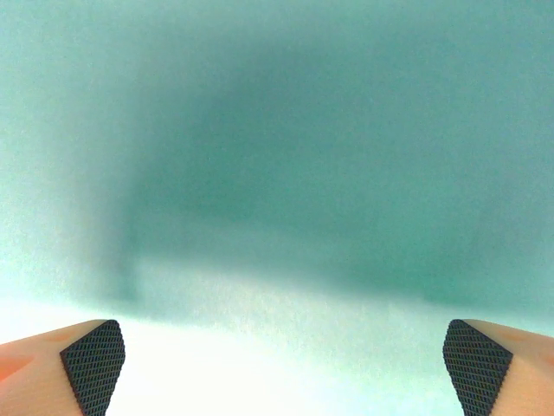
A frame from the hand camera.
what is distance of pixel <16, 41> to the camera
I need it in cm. Depth: 9.1 centimetres.
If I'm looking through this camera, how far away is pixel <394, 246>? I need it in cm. That's 10.3 centimetres.
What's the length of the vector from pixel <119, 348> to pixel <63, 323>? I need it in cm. 3.3 centimetres or so.
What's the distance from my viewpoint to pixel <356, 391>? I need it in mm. About 116 millimetres from the camera.
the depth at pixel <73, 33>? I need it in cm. 9.0 centimetres from the camera.
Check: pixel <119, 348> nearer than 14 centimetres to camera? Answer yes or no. Yes.
